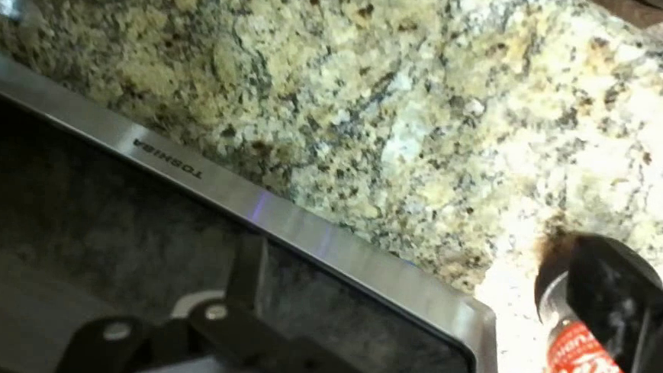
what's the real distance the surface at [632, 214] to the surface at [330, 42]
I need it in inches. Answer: 8.3 inches
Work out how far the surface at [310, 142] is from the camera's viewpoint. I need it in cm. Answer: 37.4 centimeters
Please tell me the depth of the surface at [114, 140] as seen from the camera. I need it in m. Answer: 0.334 meters
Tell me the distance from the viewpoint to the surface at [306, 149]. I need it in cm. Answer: 37.7 centimeters
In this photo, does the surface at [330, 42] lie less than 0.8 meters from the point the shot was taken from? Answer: Yes
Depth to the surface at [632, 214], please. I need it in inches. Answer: 13.5 inches
